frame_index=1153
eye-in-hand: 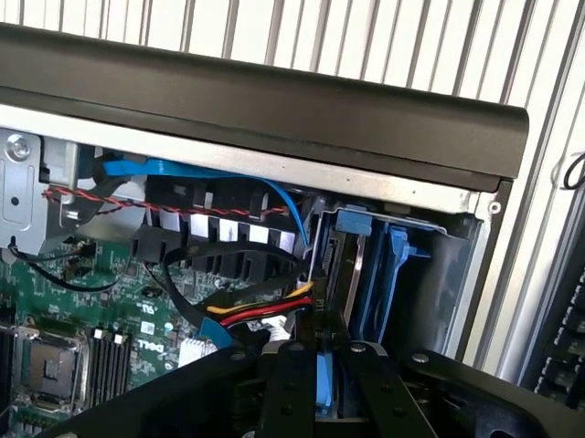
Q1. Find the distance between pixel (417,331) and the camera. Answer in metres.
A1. about 0.218 m

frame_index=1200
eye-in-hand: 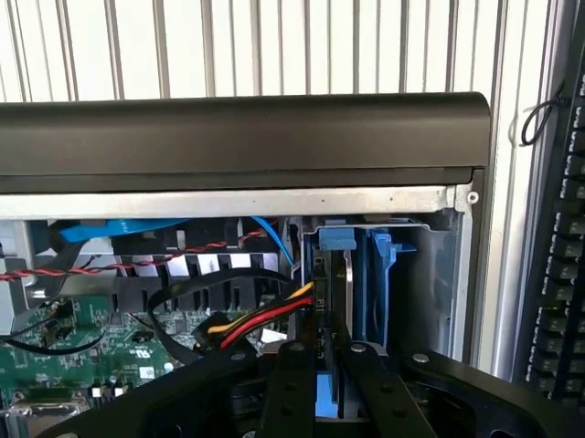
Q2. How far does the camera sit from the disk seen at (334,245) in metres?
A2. about 0.162 m

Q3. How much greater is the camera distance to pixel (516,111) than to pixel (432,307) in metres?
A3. about 0.111 m

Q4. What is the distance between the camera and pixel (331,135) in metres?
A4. about 0.143 m

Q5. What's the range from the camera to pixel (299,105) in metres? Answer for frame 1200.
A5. about 0.145 m

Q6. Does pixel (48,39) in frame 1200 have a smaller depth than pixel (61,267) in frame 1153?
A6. yes

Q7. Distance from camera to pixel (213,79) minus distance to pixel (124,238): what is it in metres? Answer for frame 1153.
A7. about -0.191 m

